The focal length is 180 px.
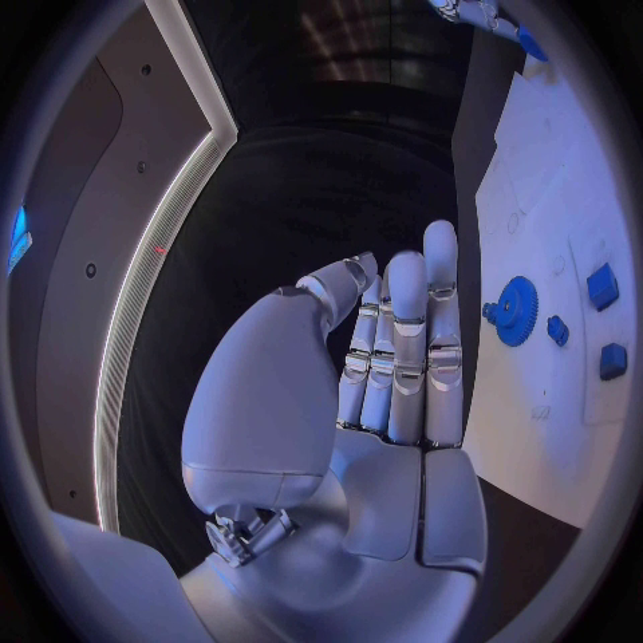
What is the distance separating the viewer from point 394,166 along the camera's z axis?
0.761 metres

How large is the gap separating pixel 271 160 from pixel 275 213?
419mm

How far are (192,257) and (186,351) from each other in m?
0.441

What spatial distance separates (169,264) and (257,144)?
0.913m

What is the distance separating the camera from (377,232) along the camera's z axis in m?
0.691

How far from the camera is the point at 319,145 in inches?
35.19

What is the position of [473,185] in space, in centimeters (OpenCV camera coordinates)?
(32.0, -23.8, 26.9)

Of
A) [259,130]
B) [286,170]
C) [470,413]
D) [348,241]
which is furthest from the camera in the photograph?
[259,130]

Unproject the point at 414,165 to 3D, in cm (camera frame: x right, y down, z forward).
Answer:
(47.0, -66.0, 74.4)

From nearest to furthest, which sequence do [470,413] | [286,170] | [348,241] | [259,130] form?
[470,413] < [348,241] < [286,170] < [259,130]

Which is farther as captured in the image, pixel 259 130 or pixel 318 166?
pixel 259 130

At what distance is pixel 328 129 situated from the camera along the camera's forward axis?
925 mm

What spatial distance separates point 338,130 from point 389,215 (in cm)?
66.5

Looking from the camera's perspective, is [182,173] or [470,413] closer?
[470,413]

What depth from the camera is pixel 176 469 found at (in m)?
0.601

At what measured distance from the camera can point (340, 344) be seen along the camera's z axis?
617mm

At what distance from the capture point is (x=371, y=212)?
718mm

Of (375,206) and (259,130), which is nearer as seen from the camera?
(375,206)

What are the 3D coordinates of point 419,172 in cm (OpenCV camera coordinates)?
(48.5, -61.6, 72.8)

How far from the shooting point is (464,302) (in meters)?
0.278

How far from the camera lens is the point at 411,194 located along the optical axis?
0.704 meters

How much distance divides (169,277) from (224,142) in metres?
0.971

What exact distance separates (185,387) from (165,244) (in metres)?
0.785
